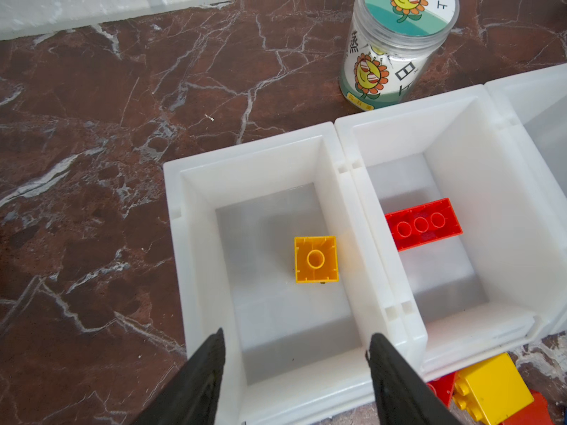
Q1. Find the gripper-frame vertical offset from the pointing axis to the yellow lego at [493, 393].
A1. 97 mm down.

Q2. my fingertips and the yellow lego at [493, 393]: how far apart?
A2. 173 mm.

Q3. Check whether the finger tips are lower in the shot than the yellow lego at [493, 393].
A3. No.

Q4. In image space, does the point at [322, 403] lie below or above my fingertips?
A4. Below.

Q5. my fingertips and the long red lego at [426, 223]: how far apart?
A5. 164 mm.

